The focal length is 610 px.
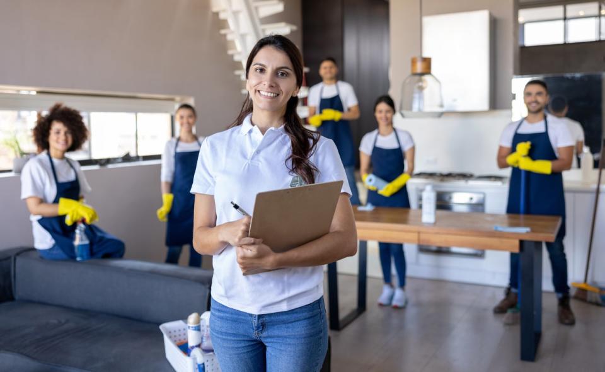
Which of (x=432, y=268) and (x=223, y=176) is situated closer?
(x=223, y=176)

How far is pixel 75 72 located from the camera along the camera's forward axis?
412 centimetres

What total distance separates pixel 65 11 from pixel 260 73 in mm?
3050

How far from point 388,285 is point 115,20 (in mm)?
2785

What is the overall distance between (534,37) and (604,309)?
5038 millimetres

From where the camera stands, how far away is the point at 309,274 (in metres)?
1.47

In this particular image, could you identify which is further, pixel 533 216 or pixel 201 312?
pixel 533 216

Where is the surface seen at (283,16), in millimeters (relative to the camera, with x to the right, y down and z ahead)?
(-189, -1718, 6172)

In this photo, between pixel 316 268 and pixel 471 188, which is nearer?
pixel 316 268

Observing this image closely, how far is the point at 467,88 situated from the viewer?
16.4 feet

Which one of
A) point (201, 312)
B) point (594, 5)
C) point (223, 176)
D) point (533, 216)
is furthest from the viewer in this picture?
point (594, 5)

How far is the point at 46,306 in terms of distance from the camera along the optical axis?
3234mm

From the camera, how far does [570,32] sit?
25.7ft

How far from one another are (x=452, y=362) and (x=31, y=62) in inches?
122

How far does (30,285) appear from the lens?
337cm

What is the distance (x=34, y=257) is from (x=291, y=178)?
250 centimetres

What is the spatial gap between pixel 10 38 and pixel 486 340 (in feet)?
11.2

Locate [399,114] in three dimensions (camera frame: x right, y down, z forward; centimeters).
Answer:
(90, -66, 564)

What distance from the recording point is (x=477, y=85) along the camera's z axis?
4.97m

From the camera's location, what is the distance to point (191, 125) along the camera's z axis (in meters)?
4.48

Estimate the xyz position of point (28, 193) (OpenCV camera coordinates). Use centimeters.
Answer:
(-150, 4, 333)

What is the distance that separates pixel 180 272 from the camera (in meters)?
2.99

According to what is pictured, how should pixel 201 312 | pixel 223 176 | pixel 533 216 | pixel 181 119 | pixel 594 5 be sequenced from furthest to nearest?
pixel 594 5 → pixel 181 119 → pixel 533 216 → pixel 201 312 → pixel 223 176
